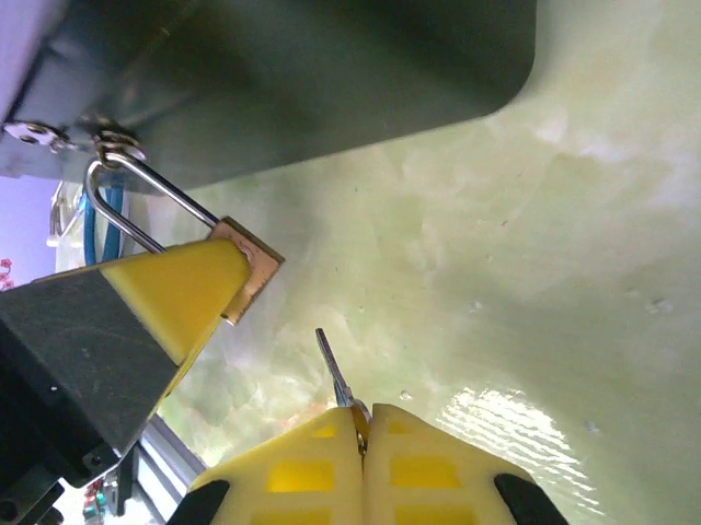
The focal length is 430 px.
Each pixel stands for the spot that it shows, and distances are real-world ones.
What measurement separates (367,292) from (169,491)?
234mm

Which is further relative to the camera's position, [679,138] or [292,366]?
[292,366]

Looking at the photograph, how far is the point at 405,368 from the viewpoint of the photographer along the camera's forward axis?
0.134 metres

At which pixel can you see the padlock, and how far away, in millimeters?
(256, 256), 144 millimeters

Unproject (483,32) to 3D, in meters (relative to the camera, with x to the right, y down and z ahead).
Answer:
(0.025, -0.045, 0.083)

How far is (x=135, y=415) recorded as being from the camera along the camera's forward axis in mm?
125

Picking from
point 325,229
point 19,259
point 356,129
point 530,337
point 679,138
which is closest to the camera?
point 679,138

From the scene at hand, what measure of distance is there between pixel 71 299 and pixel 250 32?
0.300 feet

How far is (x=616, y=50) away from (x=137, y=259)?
131 mm

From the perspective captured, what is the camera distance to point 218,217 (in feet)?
0.741

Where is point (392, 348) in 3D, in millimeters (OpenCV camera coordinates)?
(13, 28, 138)

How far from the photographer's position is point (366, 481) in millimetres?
62

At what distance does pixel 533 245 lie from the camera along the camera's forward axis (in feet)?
0.344

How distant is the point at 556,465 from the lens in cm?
10.1

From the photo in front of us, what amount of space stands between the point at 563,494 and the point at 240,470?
0.078 m

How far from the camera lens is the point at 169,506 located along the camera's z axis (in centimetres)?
28.4

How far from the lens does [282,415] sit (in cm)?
18.3

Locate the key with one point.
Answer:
[332,366]

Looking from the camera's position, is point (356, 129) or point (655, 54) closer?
point (655, 54)
